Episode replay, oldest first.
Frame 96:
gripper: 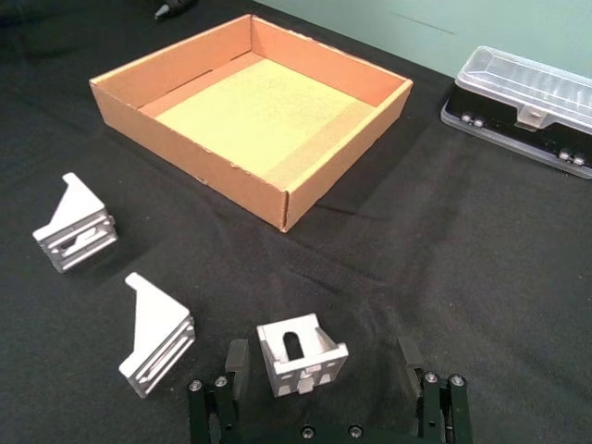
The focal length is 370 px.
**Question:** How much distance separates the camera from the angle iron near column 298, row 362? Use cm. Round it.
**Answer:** Roughly 16 cm.

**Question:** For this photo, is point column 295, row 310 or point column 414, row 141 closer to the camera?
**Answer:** Point column 295, row 310.

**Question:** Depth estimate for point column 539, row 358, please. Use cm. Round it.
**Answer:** Roughly 22 cm.

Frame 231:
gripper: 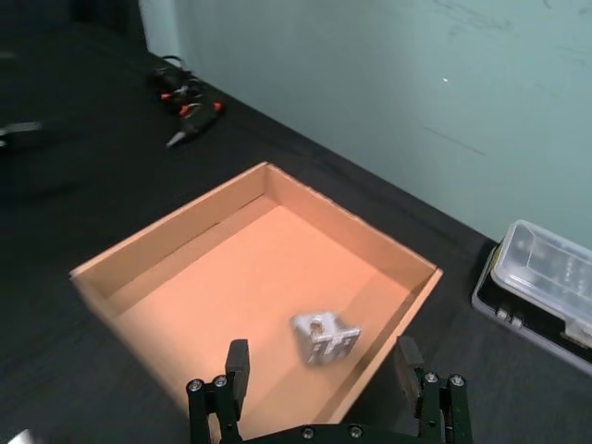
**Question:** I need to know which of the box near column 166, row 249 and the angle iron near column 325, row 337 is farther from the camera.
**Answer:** The box.

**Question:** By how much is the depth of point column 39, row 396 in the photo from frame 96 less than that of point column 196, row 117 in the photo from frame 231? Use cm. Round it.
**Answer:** 28 cm.

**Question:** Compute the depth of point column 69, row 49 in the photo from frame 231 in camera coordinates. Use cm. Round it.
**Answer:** Roughly 59 cm.

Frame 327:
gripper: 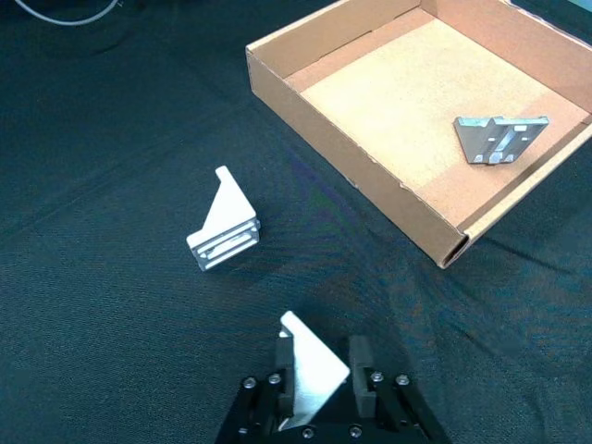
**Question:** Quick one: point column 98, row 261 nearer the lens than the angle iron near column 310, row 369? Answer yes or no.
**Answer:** No.

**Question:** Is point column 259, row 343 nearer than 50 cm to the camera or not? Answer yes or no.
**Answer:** Yes.

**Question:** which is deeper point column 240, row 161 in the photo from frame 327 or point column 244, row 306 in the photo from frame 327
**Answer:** Point column 240, row 161 in the photo from frame 327.

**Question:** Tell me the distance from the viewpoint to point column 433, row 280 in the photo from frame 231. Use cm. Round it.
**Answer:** Roughly 29 cm.

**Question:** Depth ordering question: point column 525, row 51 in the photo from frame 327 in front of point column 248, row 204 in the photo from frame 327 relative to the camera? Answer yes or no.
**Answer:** No.

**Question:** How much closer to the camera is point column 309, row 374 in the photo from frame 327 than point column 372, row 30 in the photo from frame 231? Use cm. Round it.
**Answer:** 49 cm.

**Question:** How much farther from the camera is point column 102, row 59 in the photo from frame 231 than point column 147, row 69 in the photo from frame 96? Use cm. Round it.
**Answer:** 25 cm.

